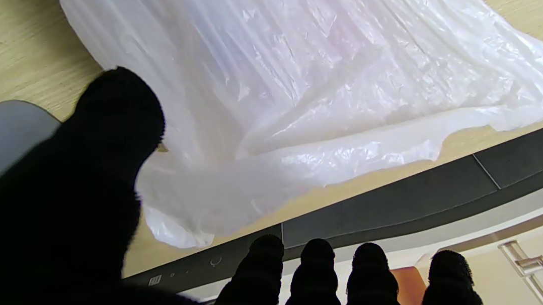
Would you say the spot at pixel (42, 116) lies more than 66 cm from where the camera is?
no
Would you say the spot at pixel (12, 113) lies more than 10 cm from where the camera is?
yes
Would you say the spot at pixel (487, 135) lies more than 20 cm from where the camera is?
yes
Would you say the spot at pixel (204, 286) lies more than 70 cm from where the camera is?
no
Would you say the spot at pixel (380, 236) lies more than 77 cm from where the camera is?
no
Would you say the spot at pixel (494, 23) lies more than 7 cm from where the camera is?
yes
